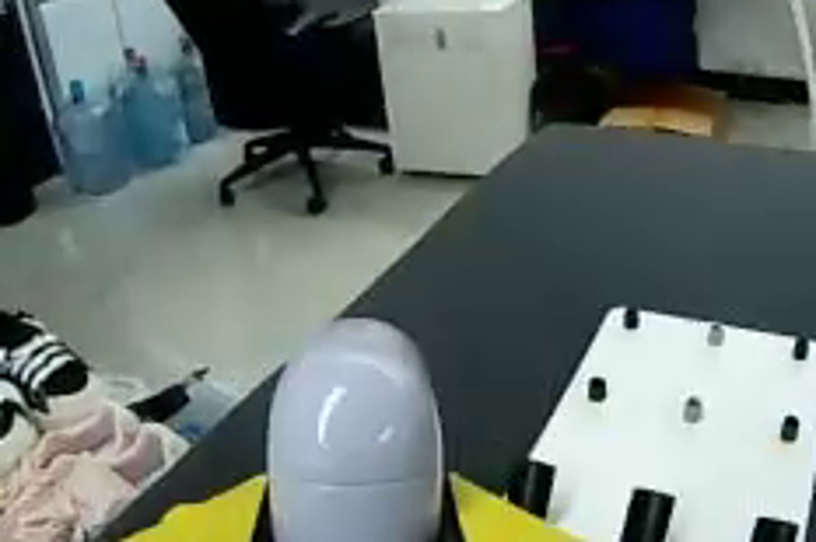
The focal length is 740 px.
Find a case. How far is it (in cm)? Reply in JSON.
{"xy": [355, 473], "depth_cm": 8.4}
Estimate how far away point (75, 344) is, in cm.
196.1
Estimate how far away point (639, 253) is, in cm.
58.0
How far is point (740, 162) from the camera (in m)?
0.71
